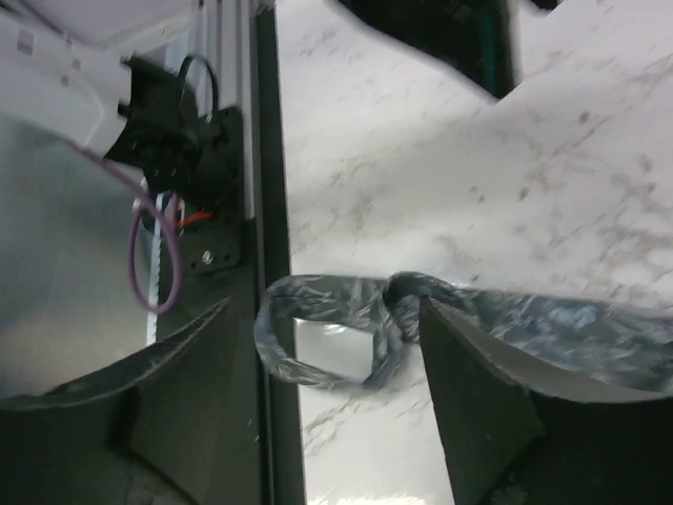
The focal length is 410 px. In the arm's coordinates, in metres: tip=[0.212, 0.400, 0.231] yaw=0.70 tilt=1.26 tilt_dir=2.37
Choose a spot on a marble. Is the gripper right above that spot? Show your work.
Marble: at (536, 189)
Spot straight below the gripper: (409, 370)
Offset right in the picture ≈ 0.120 m
Offset up in the picture ≈ 0.141 m
Picture right, in the arm's axes = (cos(yaw), sin(yaw)) = (cos(0.70), sin(0.70)) = (0.765, 0.644)
Picture up, in the arm's axes = (-sin(yaw), cos(yaw)) = (-0.644, 0.765)
Move = offset right × picture right + offset up × picture up = 0.120 × (0.765, 0.644) + 0.141 × (-0.644, 0.765) = (0.001, 0.185) m
Goal = tip + move = (0.212, 0.400) + (0.001, 0.185) = (0.213, 0.585) m
Length of the move = √(0.001² + 0.185²) = 0.185 m
Lined up (within 0.02 m)? 0.185 ≥ 0.02, so no
